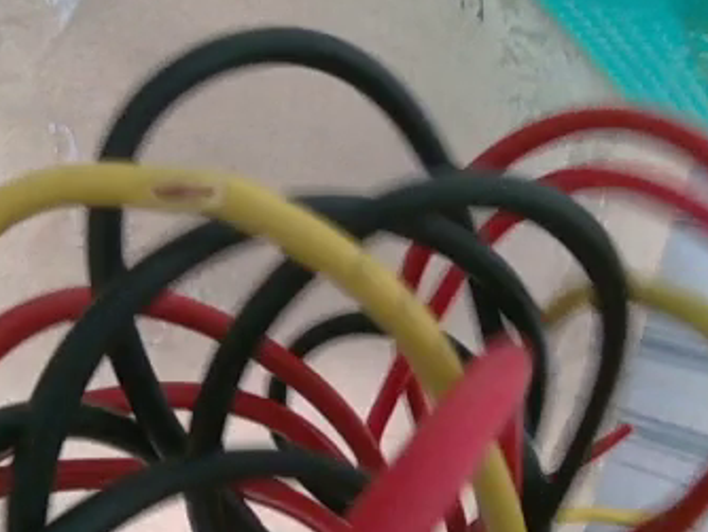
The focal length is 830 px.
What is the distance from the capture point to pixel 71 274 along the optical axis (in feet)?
0.757

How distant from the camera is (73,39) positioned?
0.218m

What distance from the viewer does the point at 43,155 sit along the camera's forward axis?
0.711 feet

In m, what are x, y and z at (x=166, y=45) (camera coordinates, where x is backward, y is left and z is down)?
(-0.243, 0.056, -0.065)

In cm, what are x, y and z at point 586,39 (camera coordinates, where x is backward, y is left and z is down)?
(-43.1, -11.3, -11.2)

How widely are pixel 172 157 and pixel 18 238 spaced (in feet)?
0.191

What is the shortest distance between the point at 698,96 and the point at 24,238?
32.0cm

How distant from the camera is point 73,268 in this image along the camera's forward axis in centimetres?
23.2

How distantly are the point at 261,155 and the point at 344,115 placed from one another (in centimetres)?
4.6

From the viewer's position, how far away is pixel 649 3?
1.108 ft

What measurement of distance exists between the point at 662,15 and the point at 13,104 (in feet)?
0.811

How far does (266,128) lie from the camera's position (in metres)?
0.285

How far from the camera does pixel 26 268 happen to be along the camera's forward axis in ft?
0.718

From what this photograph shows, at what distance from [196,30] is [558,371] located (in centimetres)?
37.6

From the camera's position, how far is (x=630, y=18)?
1.175ft

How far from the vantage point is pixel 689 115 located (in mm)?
462

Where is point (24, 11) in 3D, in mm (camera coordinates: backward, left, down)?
(-205, 84, -64)
